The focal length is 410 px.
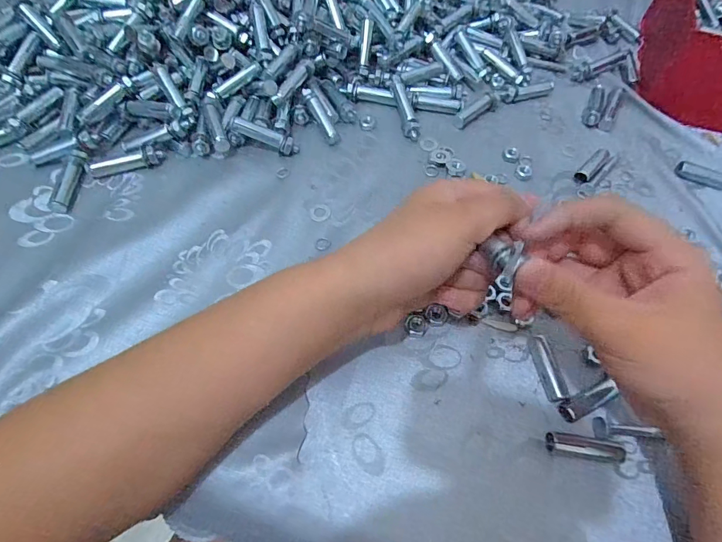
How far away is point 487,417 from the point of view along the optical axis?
0.783 feet

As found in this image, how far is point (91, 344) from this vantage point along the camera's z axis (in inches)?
9.87

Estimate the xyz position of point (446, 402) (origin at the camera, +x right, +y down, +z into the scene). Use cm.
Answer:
(5.1, 7.8, 24.4)

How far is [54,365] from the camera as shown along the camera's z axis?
0.24 meters

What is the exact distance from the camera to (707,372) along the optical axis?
171 millimetres

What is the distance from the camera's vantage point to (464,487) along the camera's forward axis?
0.723ft

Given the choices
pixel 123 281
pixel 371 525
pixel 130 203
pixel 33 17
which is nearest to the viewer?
pixel 371 525

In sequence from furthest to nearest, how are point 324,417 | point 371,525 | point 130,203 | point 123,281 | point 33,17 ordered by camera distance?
point 33,17 → point 130,203 → point 123,281 → point 324,417 → point 371,525

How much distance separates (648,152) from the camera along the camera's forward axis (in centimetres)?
35.6

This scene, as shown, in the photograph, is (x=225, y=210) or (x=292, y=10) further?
(x=292, y=10)

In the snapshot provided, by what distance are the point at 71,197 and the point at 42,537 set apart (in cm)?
22.6

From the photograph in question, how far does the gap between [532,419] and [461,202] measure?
0.14m

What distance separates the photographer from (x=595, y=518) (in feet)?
0.71

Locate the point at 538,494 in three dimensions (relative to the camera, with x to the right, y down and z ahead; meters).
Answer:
(0.096, 0.120, 0.220)

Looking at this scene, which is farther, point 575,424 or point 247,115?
point 247,115

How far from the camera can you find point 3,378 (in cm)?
23.5

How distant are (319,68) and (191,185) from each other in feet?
0.52

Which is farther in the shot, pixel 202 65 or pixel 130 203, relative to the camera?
pixel 202 65

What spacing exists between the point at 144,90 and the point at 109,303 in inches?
7.19

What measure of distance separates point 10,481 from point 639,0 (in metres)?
0.73

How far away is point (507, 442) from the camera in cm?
23.2

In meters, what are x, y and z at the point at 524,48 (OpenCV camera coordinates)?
(0.162, -0.220, 0.405)

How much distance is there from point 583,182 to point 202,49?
1.106 ft
